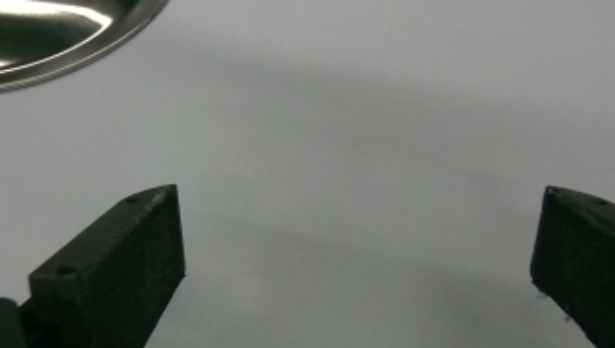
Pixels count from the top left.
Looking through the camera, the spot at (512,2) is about 0.177 metres away.
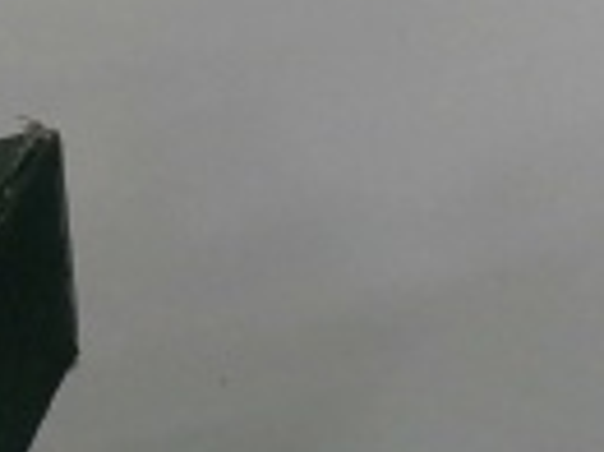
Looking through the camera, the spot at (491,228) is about 0.166 metres away.
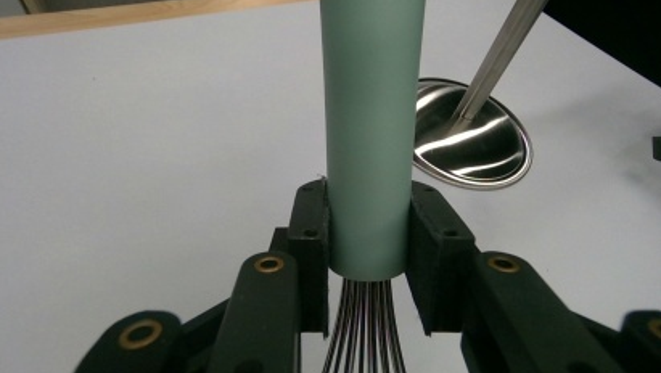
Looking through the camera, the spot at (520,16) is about 0.254 metres away.
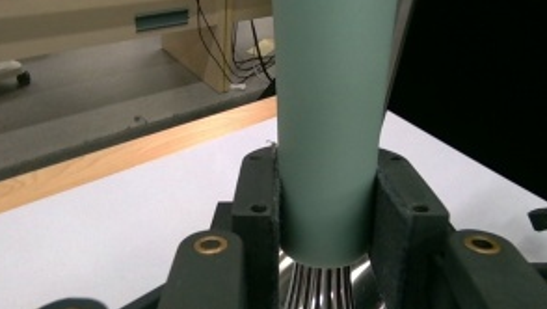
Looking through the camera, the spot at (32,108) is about 1.650 metres away.
